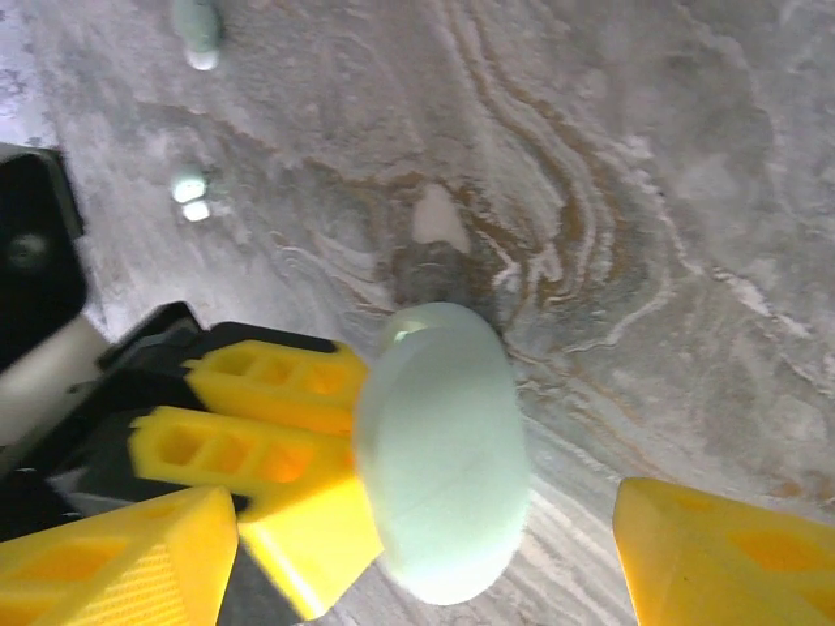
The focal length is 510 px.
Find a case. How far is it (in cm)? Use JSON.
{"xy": [444, 450], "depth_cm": 10.4}
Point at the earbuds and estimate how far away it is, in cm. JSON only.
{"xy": [191, 198], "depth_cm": 25.0}
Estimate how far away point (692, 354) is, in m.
0.099
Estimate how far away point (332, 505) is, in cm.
10.4
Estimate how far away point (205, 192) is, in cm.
25.6
